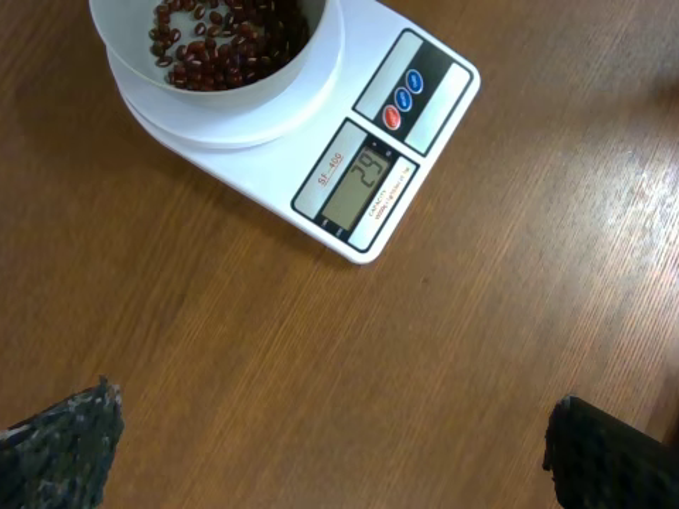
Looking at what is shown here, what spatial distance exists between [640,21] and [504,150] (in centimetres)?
14.5

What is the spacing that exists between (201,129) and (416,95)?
136 mm

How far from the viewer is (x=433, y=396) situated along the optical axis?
0.943 ft

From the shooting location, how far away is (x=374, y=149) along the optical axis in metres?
0.289

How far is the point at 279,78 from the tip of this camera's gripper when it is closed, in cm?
18.5

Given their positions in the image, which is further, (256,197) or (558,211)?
(558,211)

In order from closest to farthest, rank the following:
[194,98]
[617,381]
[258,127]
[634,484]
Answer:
[634,484] < [194,98] < [258,127] < [617,381]

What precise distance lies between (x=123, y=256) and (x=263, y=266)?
0.090 meters

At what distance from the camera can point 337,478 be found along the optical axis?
0.915ft

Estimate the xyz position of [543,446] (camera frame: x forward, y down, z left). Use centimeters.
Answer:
(28.5, 12.0, -12.8)

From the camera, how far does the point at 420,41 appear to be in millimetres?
298

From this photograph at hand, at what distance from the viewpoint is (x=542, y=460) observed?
284 millimetres

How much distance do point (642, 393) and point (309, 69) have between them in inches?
11.52

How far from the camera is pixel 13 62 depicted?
0.311 m

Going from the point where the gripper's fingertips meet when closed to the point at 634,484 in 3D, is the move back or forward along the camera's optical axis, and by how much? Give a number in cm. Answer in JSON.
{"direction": "back", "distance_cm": 2.3}

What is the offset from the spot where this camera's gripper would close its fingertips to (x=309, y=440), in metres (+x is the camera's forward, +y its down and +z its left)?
(0.186, 0.080, 0.018)

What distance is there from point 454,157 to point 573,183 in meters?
0.083

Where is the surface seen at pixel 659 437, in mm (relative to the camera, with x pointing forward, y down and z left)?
(288, 117, -204)

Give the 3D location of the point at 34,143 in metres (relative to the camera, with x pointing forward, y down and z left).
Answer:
(0.304, -0.074, 0.203)

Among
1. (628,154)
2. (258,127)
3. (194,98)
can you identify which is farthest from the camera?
(628,154)

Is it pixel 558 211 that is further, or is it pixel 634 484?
pixel 558 211

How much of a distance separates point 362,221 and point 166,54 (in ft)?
0.499

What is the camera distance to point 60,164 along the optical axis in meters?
0.302

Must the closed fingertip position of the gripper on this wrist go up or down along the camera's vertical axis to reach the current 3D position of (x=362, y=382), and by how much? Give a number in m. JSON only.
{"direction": "down", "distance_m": 0.046}

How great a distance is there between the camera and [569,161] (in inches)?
12.26

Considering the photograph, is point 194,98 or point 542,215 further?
point 542,215

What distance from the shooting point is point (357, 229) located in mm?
283
